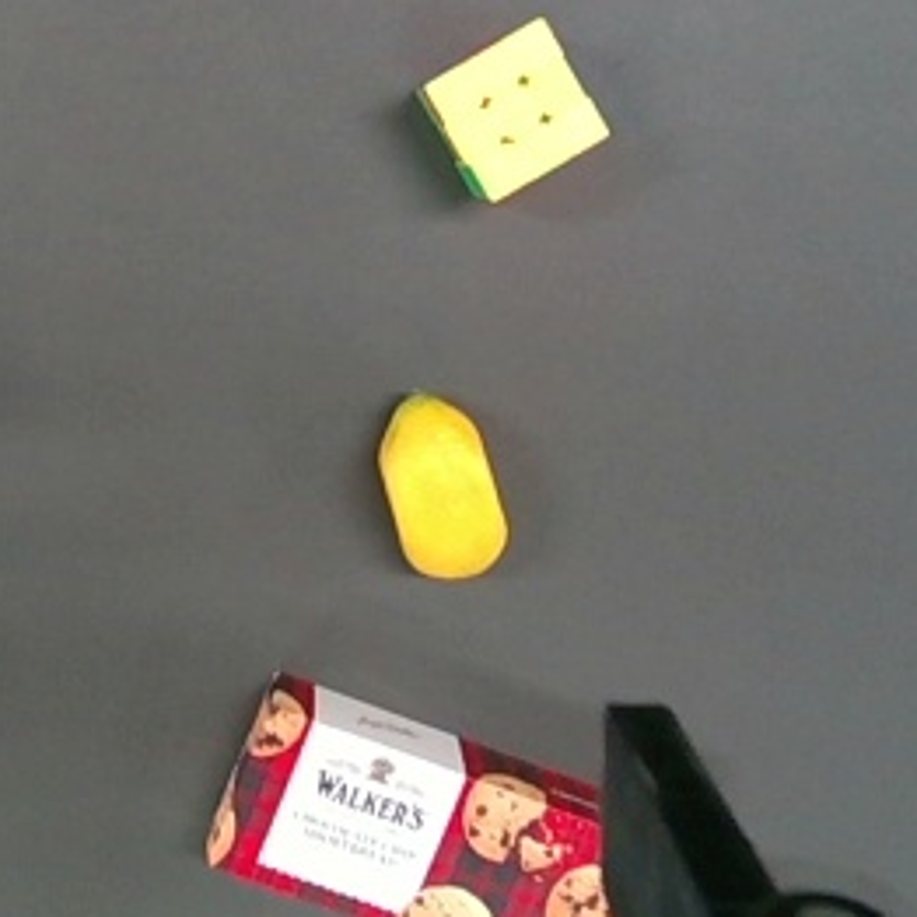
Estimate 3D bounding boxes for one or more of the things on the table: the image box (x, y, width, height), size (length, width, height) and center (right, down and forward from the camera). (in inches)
- yellow lemon: [378, 392, 130, 186], [3.2, 1.8, 1.8], [-0.4, 0.4, 24.3] in

